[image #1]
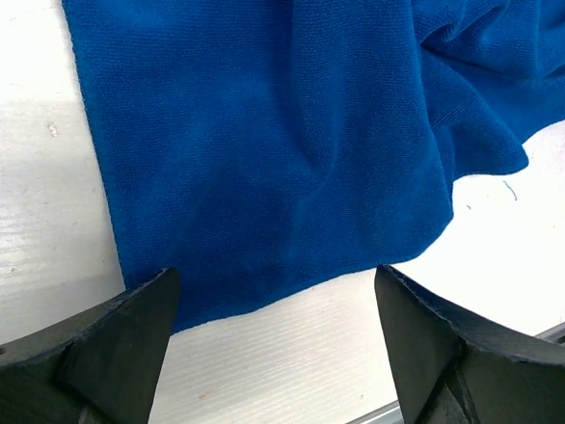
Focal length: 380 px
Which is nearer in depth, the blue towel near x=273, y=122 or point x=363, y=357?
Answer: blue towel near x=273, y=122
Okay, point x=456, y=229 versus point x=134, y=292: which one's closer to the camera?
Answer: point x=134, y=292
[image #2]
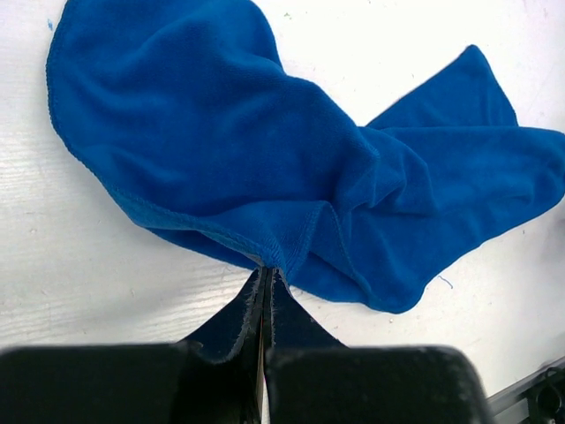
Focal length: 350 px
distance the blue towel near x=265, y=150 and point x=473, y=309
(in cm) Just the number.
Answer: 27.3
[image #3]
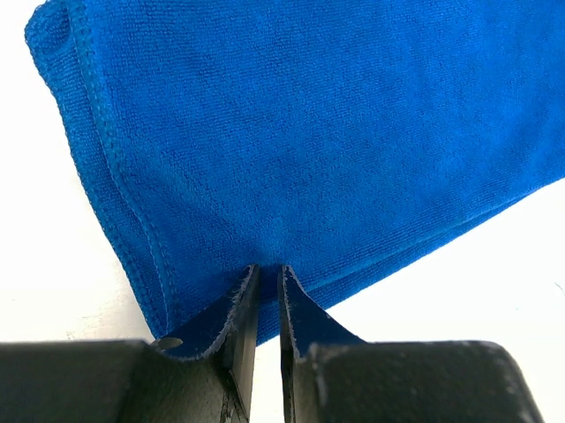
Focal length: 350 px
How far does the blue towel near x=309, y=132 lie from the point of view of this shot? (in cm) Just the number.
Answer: 14.7
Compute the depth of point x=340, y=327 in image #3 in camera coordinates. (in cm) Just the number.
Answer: 8.3
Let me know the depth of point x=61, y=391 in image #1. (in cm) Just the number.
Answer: 7.4
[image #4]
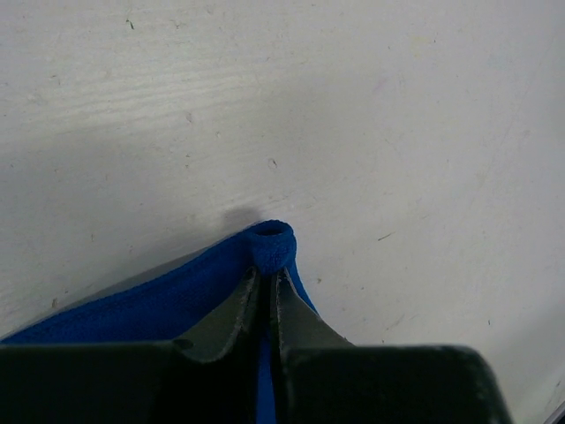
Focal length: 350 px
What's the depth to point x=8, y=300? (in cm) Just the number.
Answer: 11.7
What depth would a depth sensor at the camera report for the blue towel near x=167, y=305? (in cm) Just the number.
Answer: 14.0
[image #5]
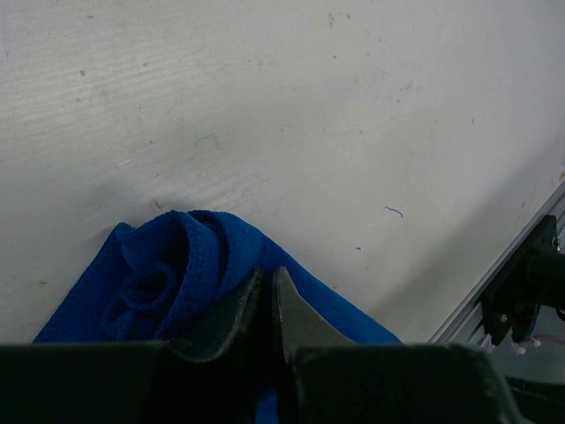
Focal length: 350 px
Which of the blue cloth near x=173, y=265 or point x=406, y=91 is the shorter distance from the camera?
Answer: blue cloth near x=173, y=265
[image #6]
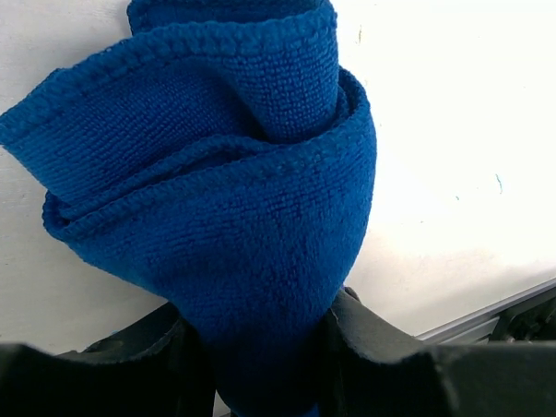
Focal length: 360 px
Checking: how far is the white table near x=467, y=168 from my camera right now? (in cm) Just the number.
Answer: 21.6
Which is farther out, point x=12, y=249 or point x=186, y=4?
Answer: point x=12, y=249
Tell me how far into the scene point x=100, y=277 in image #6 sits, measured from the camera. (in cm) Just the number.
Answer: 13.3
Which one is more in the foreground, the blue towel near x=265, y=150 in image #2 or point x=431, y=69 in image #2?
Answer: blue towel near x=265, y=150 in image #2
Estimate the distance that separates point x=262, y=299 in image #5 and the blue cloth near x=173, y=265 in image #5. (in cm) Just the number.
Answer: 4.7
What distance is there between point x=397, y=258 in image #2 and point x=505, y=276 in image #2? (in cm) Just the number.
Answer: 16.1
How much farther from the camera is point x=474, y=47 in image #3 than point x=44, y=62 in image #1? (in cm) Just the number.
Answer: 4.5
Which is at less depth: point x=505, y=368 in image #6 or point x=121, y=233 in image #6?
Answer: point x=505, y=368 in image #6
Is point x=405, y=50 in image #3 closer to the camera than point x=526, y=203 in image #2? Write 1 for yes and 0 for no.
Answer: 1
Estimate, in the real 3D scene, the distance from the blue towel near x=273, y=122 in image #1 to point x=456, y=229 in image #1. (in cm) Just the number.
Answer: 15.0
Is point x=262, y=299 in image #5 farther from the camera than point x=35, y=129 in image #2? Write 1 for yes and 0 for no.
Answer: 0
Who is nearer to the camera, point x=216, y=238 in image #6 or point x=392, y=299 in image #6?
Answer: point x=216, y=238 in image #6
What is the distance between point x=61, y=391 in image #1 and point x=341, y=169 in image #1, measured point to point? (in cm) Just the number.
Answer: 14.4
